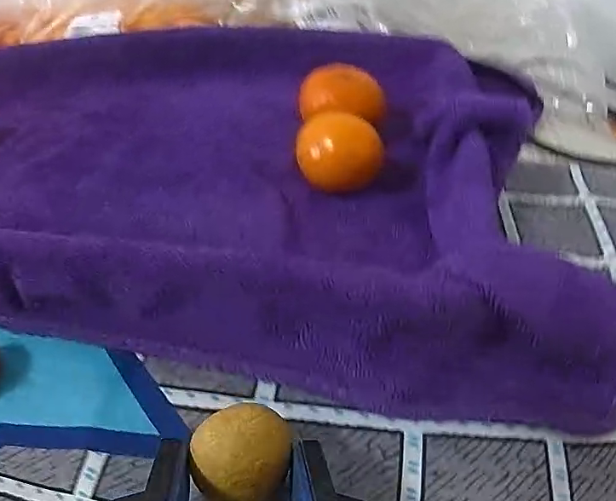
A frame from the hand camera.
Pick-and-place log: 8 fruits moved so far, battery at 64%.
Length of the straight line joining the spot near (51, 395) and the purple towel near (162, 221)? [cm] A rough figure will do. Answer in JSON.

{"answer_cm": 8}

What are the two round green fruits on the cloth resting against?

They're orange, and they touch each other.

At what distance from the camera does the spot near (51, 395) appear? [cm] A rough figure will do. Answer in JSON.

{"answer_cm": 14}

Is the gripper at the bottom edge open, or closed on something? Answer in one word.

Closed

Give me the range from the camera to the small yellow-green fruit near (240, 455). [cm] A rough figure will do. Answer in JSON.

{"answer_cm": 11}

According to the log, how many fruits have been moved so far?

The log says 8 fruits have been moved so far.

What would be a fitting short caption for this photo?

Round fruits and a purple cloth

